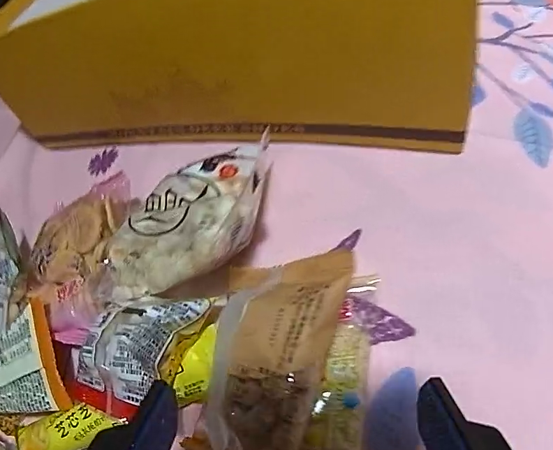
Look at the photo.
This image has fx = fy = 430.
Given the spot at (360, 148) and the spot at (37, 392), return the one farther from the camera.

The spot at (360, 148).

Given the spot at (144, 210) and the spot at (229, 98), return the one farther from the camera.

The spot at (229, 98).

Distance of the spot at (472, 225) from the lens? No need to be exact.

205 mm.

